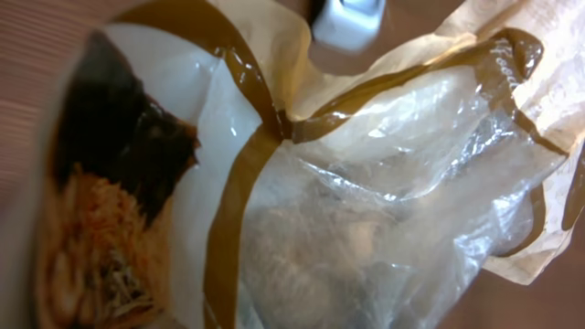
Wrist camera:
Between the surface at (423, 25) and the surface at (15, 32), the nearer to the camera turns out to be the surface at (15, 32).
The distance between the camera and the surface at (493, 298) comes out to 573 mm.
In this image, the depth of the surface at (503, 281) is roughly 589 mm.
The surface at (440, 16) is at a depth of 574 mm.
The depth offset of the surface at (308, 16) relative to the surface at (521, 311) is -168 mm.
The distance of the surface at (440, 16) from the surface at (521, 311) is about 620 mm.
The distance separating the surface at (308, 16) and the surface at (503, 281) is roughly 623 mm.
